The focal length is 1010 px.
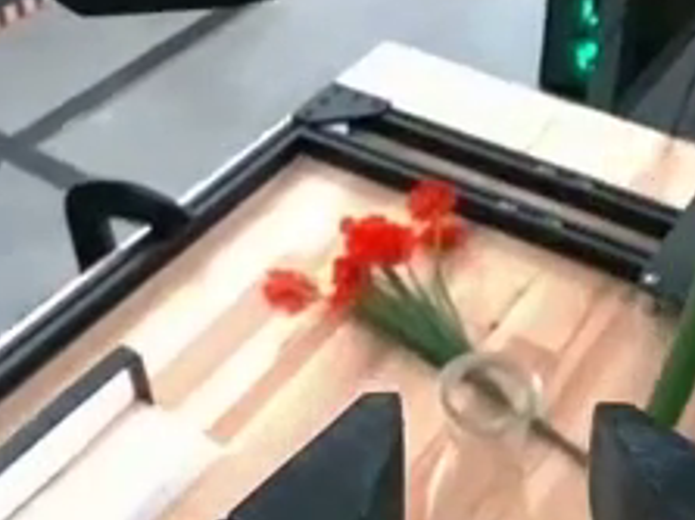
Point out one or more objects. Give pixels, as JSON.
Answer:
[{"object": "empty glass vase", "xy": [478, 484]}]

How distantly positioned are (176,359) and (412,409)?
15.9 centimetres

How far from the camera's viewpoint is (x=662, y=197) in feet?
2.527

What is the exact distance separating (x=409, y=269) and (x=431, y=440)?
5.48 inches

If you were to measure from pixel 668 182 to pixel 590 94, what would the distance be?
3.709 feet

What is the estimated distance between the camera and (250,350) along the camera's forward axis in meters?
0.673

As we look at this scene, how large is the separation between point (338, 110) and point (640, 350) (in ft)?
1.087

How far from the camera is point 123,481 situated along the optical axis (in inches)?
16.54

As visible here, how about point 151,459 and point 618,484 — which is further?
point 151,459

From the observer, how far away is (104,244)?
2.528 feet

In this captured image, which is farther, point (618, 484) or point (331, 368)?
point (331, 368)

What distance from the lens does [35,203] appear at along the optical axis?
2.181m

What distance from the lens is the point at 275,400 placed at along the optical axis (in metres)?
0.639

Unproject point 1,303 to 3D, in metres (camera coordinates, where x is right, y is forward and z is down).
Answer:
(-0.647, 1.950, 0.084)

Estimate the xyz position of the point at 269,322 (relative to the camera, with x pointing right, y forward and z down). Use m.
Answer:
(-0.051, 0.692, 0.043)

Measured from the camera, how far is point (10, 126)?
2398 mm

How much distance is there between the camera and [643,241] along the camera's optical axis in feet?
2.388

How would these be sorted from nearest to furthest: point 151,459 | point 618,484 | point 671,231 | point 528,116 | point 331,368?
point 618,484, point 151,459, point 331,368, point 671,231, point 528,116
